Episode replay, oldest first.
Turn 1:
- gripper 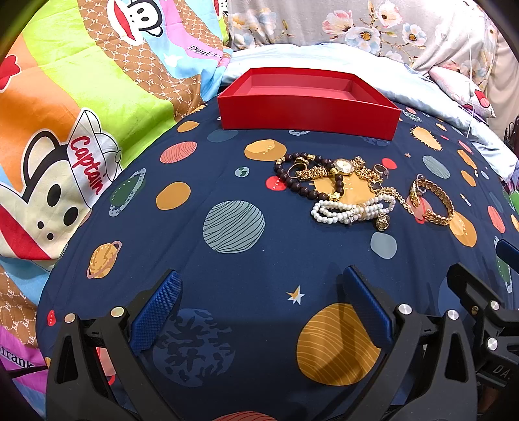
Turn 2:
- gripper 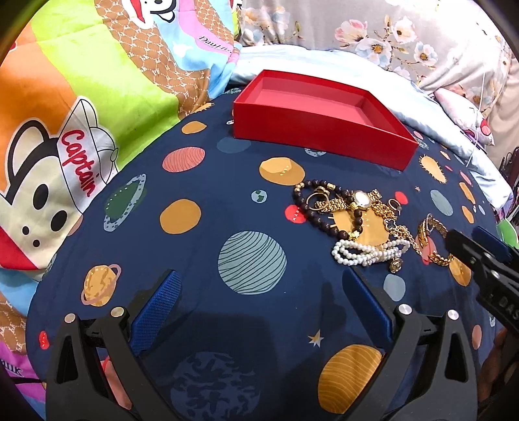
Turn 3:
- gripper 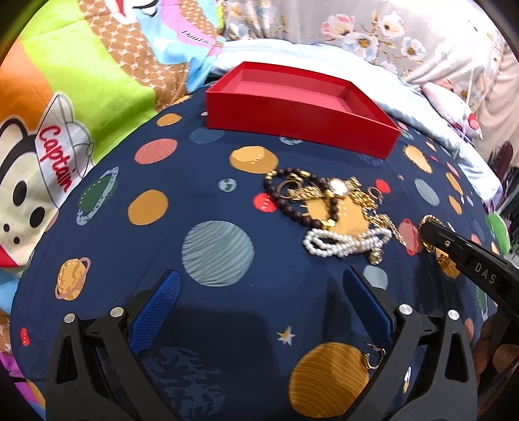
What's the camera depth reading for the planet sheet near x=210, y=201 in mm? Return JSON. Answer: {"answer_mm": 153}
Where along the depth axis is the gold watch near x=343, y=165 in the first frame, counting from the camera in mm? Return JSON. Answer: {"answer_mm": 182}
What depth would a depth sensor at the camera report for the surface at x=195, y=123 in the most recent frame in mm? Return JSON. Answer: {"answer_mm": 232}
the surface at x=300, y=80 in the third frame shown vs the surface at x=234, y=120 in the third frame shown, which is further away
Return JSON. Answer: {"answer": "surface at x=300, y=80 in the third frame shown"}
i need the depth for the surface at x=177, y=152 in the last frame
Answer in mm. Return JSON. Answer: {"answer_mm": 189}
